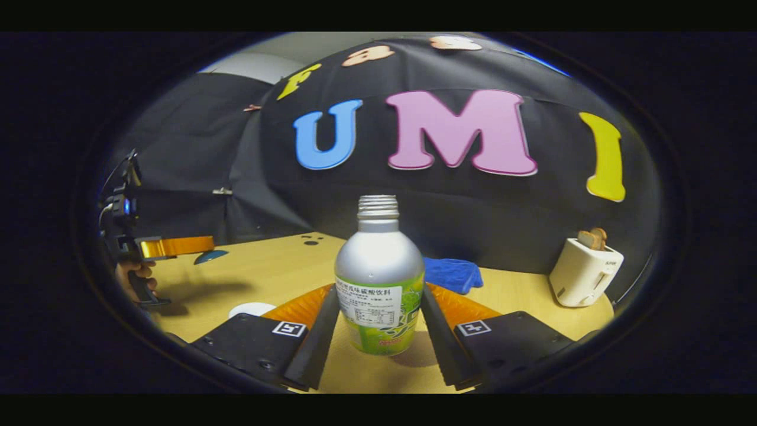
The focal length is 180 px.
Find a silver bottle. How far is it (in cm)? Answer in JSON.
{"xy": [379, 275], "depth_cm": 10.4}
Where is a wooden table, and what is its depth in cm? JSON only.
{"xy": [278, 269], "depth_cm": 38.7}
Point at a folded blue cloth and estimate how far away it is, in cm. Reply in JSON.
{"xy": [452, 273], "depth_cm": 40.1}
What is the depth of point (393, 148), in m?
0.433
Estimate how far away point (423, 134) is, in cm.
37.9
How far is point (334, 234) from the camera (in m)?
0.693
